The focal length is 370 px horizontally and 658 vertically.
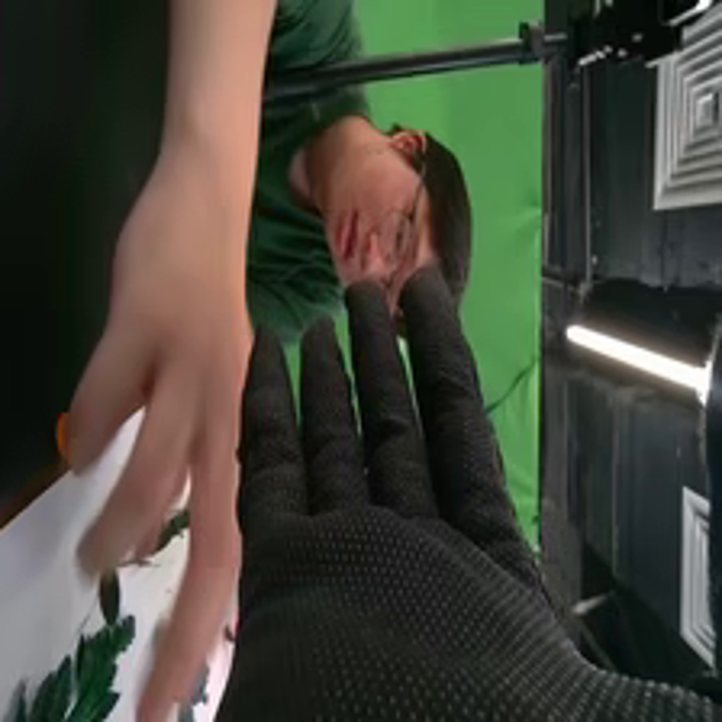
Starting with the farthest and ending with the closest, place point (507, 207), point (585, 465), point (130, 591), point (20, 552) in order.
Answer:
point (585, 465)
point (507, 207)
point (130, 591)
point (20, 552)

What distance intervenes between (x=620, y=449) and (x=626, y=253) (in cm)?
86.1

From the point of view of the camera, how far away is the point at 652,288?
2.374 metres

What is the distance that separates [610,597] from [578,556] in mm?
304

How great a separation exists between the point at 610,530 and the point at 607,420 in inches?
20.28

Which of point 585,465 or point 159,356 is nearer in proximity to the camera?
point 159,356

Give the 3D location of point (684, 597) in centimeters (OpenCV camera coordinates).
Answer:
(192.7, 81.1, 217.5)

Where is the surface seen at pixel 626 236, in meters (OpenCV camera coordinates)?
(1.763, -0.461, 2.427)

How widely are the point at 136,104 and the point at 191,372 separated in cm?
15.9

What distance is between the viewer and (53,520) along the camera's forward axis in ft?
0.566

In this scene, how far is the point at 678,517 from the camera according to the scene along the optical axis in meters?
2.284

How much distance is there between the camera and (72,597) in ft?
0.596

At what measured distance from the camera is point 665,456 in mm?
2346

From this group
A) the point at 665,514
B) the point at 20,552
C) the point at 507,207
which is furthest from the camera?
the point at 665,514

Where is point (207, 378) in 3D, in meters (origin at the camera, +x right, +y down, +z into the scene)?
(-0.080, 0.006, 0.185)

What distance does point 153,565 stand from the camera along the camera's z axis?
0.258 m

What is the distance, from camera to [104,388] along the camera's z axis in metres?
0.172

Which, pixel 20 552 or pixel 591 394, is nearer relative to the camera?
pixel 20 552

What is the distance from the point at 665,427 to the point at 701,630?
67.8 cm

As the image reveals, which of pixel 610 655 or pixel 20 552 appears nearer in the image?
pixel 20 552

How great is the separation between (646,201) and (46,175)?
9.428 feet

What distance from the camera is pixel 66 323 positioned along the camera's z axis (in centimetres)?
18.8

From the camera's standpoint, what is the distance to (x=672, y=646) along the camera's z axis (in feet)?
8.670
